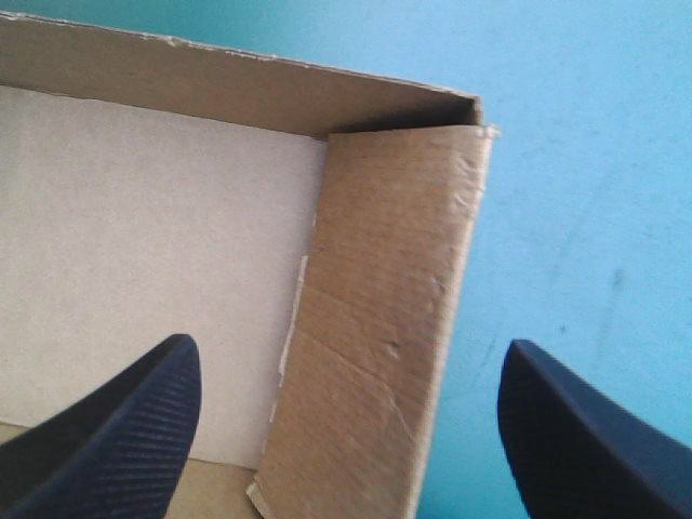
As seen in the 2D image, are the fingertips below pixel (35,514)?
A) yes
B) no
B

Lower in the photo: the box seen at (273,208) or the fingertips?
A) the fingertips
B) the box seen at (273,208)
A

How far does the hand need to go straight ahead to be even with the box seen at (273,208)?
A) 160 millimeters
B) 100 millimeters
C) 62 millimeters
A

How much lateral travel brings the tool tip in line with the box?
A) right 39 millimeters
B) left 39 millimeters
B

